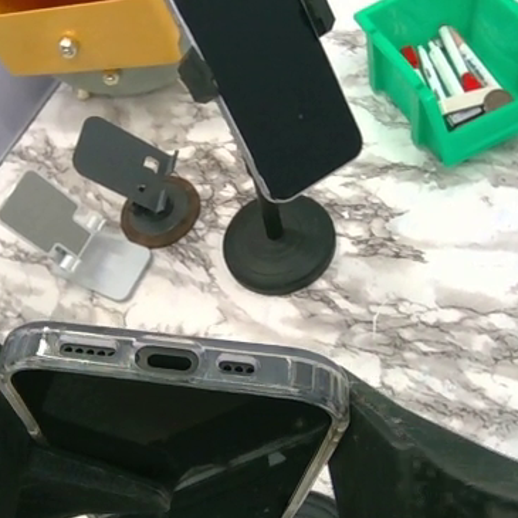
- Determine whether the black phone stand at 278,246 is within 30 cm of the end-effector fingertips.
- No.
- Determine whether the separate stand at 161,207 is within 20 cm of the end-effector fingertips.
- No.
